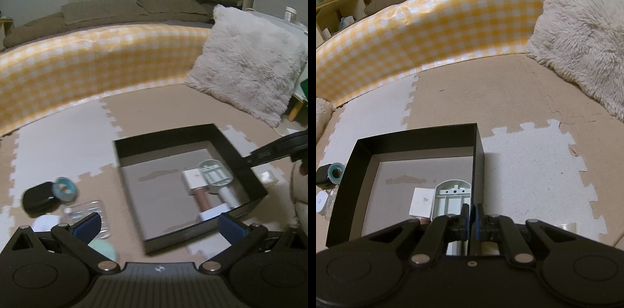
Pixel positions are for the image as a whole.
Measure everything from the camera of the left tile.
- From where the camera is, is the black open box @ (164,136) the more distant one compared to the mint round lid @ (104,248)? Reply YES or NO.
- YES
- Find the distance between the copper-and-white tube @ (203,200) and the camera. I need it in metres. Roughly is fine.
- 0.27 metres
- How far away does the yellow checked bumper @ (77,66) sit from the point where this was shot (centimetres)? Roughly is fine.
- 41 centimetres
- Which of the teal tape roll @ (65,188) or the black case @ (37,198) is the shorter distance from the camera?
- the black case
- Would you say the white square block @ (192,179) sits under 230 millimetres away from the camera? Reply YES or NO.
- NO
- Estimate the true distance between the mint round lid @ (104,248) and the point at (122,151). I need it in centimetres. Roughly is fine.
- 17 centimetres
